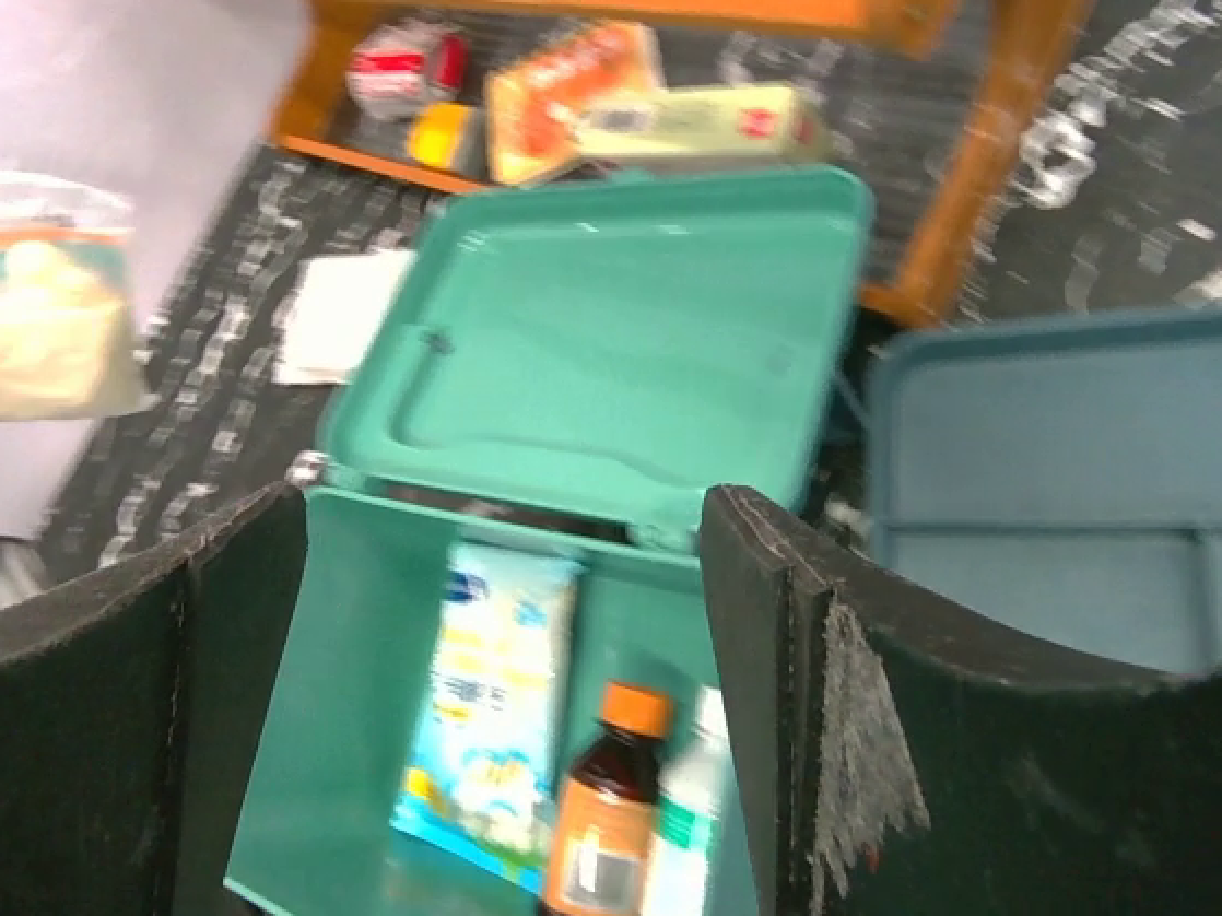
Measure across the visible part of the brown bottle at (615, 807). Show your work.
Physical size ≈ 3.8 cm
Opposite edges: (563, 796), (655, 816)
Size in pixels = sqrt((655 - 563)^2 + (816 - 796)^2) = 94 px
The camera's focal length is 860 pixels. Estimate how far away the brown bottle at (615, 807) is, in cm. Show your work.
Distance from the camera = focal length * physical size / size in pixels = 860 * 3.8 / 94 = 34.8 cm
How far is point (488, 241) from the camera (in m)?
0.436
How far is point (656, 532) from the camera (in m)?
0.274
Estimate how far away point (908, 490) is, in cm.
35.8
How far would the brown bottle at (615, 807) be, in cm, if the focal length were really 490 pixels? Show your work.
Distance from the camera = focal length * physical size / size in pixels = 490 * 3.8 / 94 = 19.8 cm
